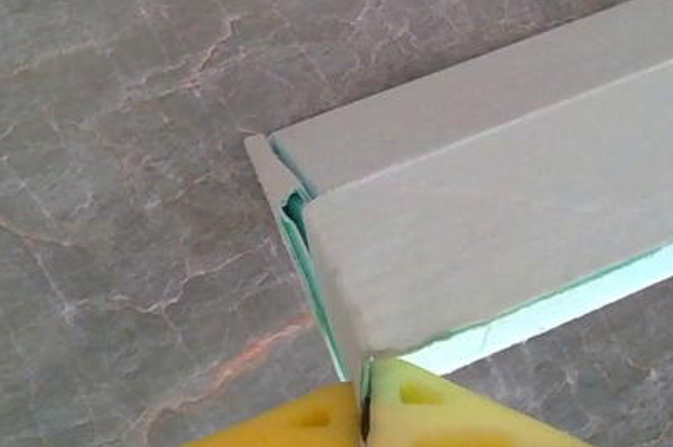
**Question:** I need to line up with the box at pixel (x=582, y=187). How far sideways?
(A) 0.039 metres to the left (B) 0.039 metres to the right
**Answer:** B

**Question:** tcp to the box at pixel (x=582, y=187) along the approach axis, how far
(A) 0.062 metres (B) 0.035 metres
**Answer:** B

